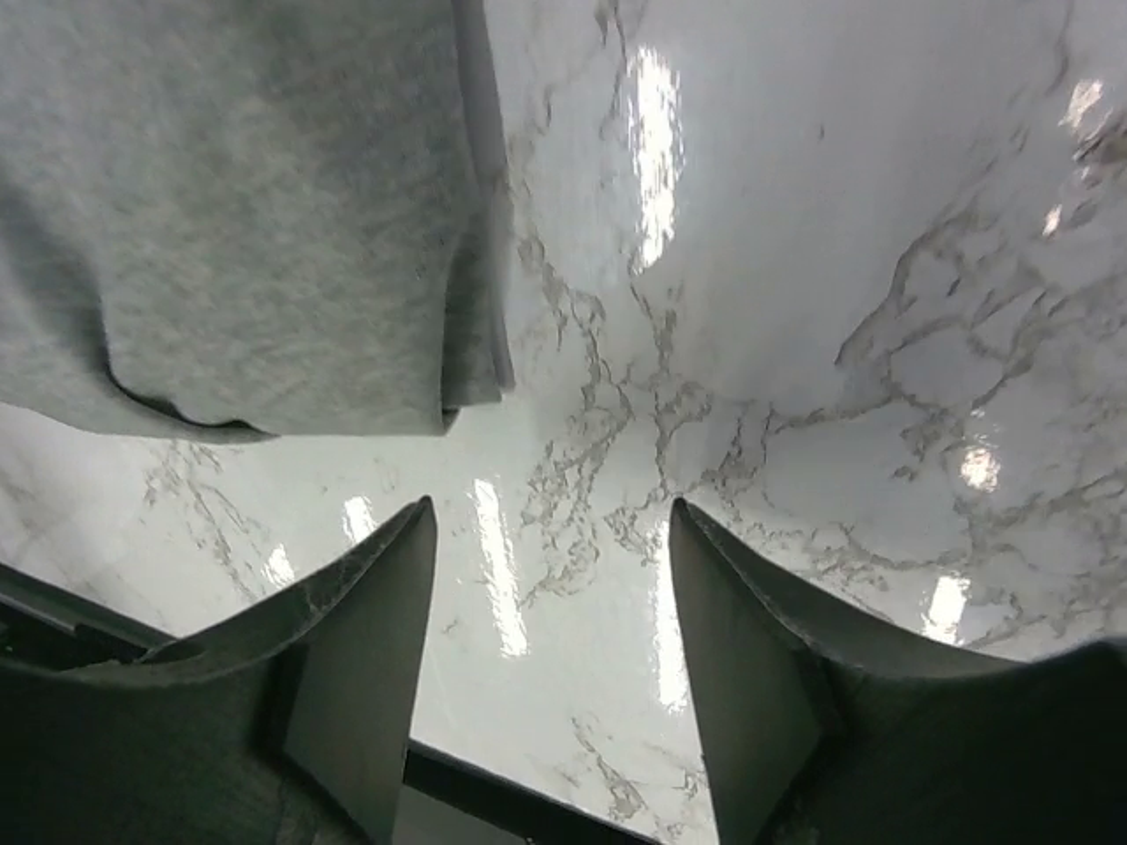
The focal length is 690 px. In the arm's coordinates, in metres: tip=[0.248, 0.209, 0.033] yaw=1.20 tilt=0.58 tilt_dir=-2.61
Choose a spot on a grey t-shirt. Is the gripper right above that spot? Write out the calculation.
Grey t-shirt: at (240, 201)
Going straight down, the gripper lands at: (595, 467)
Offset right in the image ≈ -0.059 m
Offset up in the image ≈ 0.064 m
Image right, in the arm's axes = (cos(yaw), sin(yaw)) = (cos(1.20), sin(1.20)) = (0.362, 0.932)
Image up, in the arm's axes = (-sin(yaw), cos(yaw)) = (-0.932, 0.362)
Move = offset right × image right + offset up × image up = -0.059 × (0.362, 0.932) + 0.064 × (-0.932, 0.362) = (-0.081, -0.032) m
Goal = tip + move = (0.248, 0.209) + (-0.081, -0.032) = (0.167, 0.177) m
Length of the move = √((-0.081)² + (-0.032)²) = 0.087 m
Lined up (within 0.02 m)? 0.087 ≥ 0.02, so no
